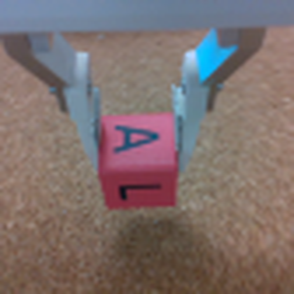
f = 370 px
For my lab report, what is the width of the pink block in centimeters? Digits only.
4
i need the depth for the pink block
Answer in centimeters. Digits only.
17
